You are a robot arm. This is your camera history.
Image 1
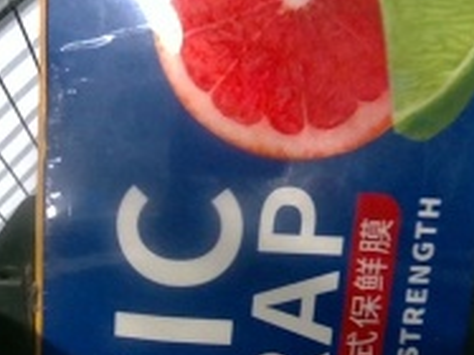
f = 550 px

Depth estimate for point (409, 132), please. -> Approximately 5.8 cm
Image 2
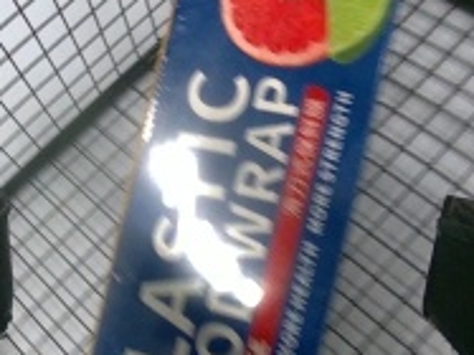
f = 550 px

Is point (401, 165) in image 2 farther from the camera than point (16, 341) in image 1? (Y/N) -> Y
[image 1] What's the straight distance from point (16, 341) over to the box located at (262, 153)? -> Approximately 3.9 cm
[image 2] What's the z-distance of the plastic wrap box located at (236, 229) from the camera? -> Approximately 12.0 cm
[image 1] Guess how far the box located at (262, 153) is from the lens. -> Approximately 5.7 cm
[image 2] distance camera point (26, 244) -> Approximately 22.6 cm
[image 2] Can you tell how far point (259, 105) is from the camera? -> Approximately 12.3 cm
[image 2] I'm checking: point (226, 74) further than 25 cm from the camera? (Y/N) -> N
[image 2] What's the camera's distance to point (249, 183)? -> Approximately 12.1 cm
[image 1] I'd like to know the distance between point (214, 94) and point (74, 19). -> Approximately 1.6 cm
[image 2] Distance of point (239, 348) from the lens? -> Approximately 11.7 cm
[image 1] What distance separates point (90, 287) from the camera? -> Approximately 5.8 cm
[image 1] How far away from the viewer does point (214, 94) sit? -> Approximately 5.5 cm
